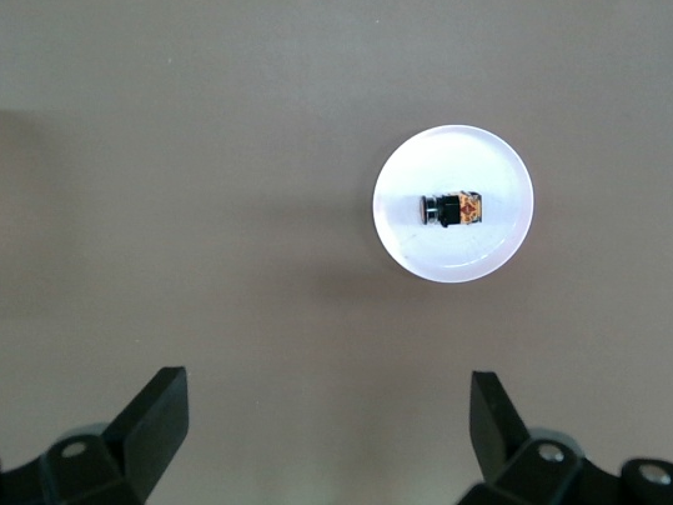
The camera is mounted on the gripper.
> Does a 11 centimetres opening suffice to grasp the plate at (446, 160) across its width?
no
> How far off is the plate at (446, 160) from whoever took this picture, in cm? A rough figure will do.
56
